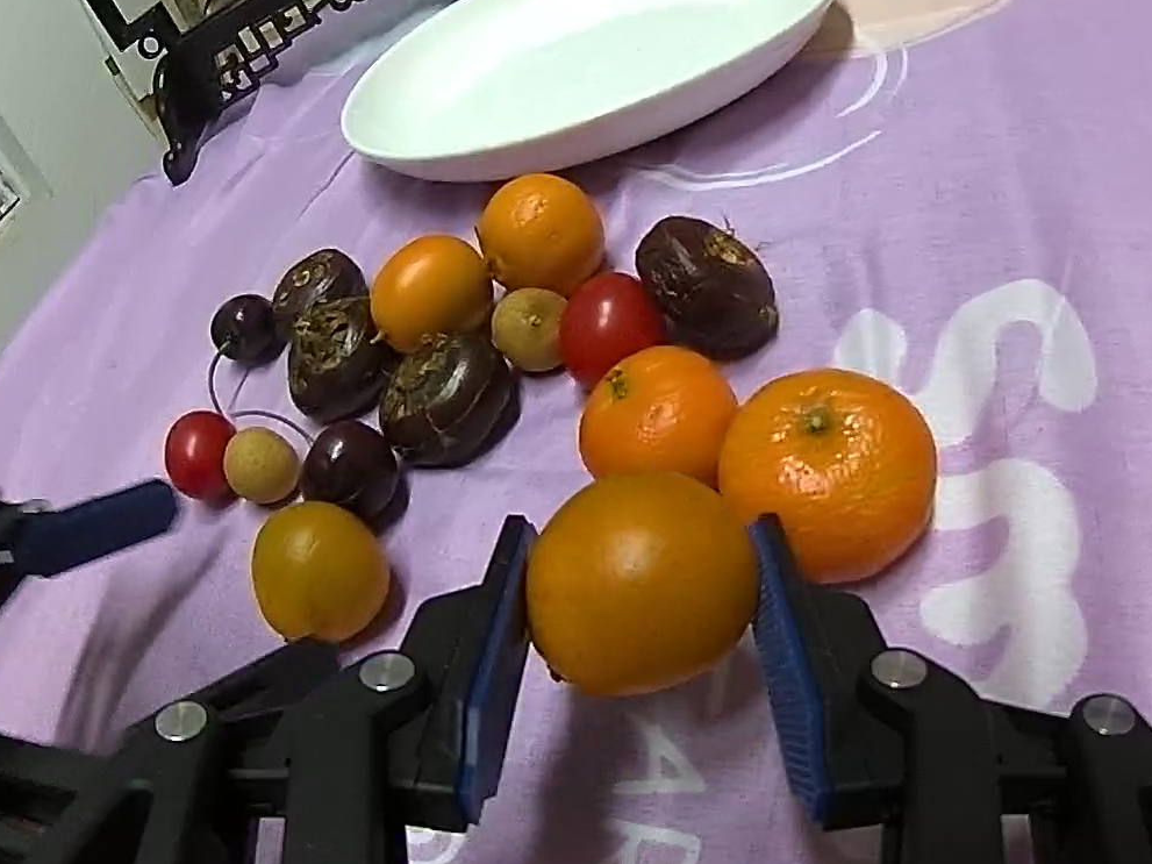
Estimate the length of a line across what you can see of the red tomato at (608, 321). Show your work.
True size ≈ 2.8 cm
Edge pixels: (560, 351), (649, 296)
Size in the image = √((649 - 560)² + (351 - 296)²) = 105 px
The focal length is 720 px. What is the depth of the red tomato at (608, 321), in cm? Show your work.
Distance = focal length · true size / size in the image = 720 · 2.8 / 105 = 19.2 cm
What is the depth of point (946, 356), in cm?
17.1
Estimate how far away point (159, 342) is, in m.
0.303
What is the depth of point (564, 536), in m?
0.104
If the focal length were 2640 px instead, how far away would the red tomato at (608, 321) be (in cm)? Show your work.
Distance = focal length · true size / size in the image = 2640 · 2.8 / 105 = 70.4 cm
